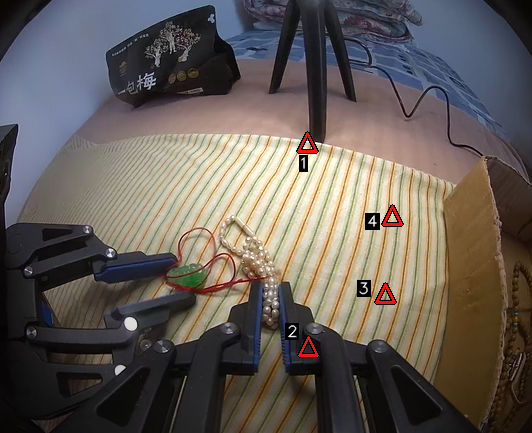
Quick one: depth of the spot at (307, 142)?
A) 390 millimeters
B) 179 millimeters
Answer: B
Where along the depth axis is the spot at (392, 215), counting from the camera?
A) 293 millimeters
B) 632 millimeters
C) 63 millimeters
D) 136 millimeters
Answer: D
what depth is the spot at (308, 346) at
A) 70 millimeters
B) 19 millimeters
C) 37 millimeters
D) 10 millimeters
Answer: A
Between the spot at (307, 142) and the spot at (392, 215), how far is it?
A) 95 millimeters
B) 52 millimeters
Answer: A
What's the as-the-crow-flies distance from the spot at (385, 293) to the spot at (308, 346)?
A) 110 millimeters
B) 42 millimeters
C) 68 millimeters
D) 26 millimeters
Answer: C
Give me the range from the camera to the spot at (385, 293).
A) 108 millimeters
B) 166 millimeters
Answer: A
